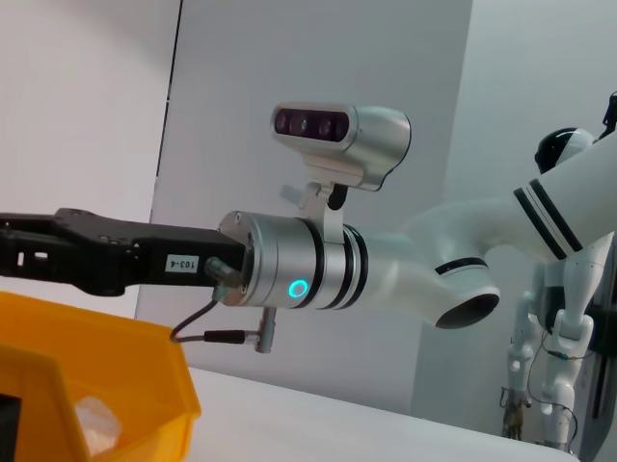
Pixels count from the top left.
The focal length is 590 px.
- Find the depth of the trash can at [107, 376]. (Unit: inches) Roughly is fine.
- 19 inches
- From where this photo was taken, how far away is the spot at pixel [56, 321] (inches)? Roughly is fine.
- 19 inches
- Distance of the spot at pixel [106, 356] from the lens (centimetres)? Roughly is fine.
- 48 centimetres
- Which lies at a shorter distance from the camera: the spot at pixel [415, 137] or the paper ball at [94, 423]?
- The paper ball at [94, 423]
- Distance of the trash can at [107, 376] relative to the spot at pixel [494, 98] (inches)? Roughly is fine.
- 92 inches
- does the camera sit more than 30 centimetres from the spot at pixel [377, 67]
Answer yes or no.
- Yes
